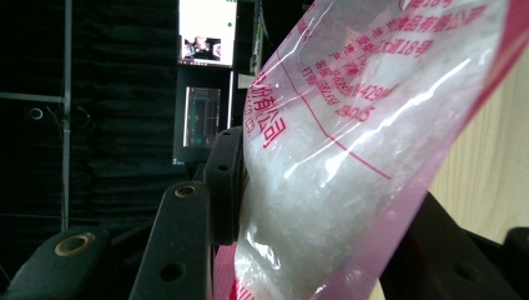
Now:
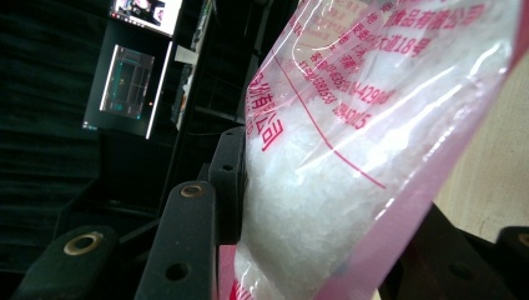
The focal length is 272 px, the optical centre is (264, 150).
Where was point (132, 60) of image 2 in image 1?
[202, 97]
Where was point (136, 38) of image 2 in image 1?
[202, 76]
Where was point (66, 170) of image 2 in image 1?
hidden
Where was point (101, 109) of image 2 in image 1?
[185, 145]
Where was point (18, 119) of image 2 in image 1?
[125, 166]
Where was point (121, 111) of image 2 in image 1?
[201, 144]
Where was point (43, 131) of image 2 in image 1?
[144, 173]
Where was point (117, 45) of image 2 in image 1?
[188, 87]
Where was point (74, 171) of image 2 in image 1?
hidden
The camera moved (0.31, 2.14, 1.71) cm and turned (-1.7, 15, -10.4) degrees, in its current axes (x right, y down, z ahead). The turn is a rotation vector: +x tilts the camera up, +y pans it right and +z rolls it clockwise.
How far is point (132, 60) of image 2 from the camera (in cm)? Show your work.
In image 1: (202, 97)
Lens distortion: small
Corrected for the turn = (202, 97) rotated by (1.7, -15, 10.4) degrees = (133, 65)
Disparity in y = 65 - 60 = 5 px, too small to triangulate
Depth by eye ≈ 151.2 cm
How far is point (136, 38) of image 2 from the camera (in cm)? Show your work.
In image 1: (202, 76)
Lens distortion: small
Corrected for the turn = (202, 76) rotated by (1.7, -15, 10.4) degrees = (137, 42)
Disparity in y = 42 - 38 = 4 px, too small to triangulate
Depth by eye ≈ 150.2 cm
